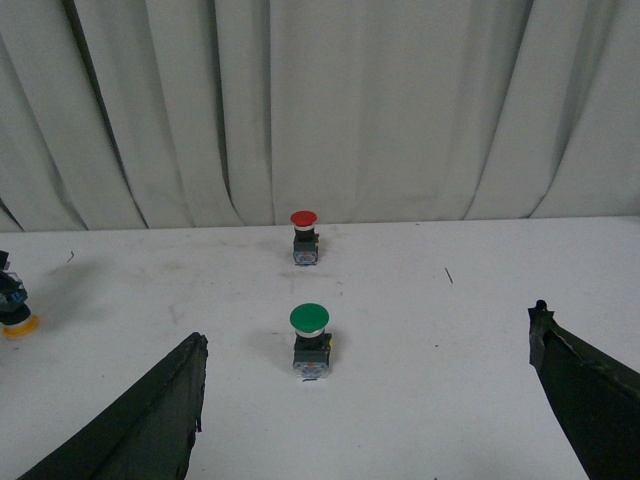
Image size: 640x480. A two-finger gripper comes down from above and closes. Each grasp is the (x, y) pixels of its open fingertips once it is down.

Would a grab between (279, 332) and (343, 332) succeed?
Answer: Yes

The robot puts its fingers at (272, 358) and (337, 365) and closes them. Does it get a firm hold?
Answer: No

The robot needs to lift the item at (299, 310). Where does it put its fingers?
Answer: [[281, 338], [339, 334]]

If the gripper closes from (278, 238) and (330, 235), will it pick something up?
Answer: Yes

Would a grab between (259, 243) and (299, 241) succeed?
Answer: No

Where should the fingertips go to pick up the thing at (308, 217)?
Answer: [[285, 235], [323, 233]]

